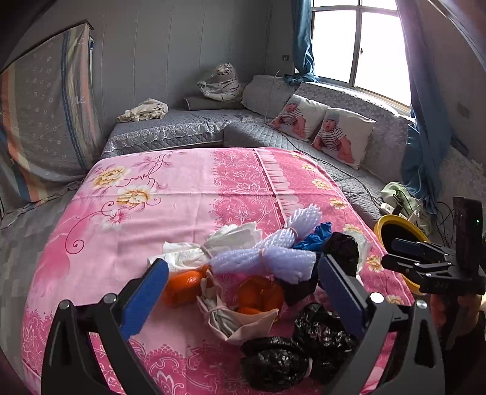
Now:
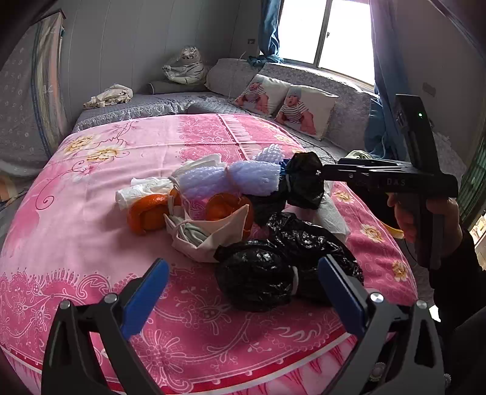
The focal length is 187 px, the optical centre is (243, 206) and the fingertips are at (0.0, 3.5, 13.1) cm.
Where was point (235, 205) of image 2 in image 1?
[267, 288]
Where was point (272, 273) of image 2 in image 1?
[289, 371]
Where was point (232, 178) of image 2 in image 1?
[267, 265]
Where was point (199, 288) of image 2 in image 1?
[225, 364]
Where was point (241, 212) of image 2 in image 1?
[270, 316]
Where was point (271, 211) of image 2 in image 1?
[302, 289]
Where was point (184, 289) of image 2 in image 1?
[212, 364]
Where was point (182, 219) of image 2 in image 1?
[214, 304]
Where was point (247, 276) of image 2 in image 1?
[267, 373]
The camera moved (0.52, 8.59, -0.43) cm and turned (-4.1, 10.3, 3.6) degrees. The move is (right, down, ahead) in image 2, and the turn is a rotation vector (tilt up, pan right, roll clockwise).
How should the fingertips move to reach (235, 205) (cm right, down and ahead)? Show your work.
In image 1: (267, 288)
Lens distortion: too large to triangulate
Depth ≈ 21.9 cm
Right of the camera = (x - centre x) * depth / focal length = (235 - 243) * 21.9 / 187 = -0.9 cm
Down from the camera = (y - centre y) * depth / focal length = (205 - 206) * 21.9 / 187 = -0.1 cm
Offset = (right, down, depth) - fingertips = (-0.9, -0.1, 21.9) - (0.0, 3.5, 13.1) = (-0.9, -3.6, 8.8) cm
Is that point where the fingertips would close? no
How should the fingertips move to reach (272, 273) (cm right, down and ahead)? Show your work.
In image 1: (289, 371)
Lens distortion: too large to triangulate
Depth ≈ 13.7 cm
Right of the camera ≈ 2.3 cm
Down from the camera ≈ 5.2 cm
Offset = (right, down, depth) - fingertips = (2.3, 5.2, 13.7) - (0.0, 3.5, 13.1) = (2.3, 1.7, 0.6) cm
Is that point where the fingertips would close? maybe
